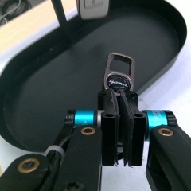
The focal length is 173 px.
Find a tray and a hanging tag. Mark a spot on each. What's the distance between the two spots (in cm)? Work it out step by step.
Tray: at (29, 104), depth ≈ 24.3 cm
Hanging tag: at (90, 9), depth ≈ 19.6 cm
Gap in the image plane ≈ 14.2 cm
Depth gap = 24.3 - 19.6 = 4.7 cm
Distance = √(gap in the image plane² + depth gap²) = √(14.2² + 4.7²) = 15.0 cm
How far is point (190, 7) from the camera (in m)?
0.294
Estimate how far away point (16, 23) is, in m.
0.343
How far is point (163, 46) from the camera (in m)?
0.264
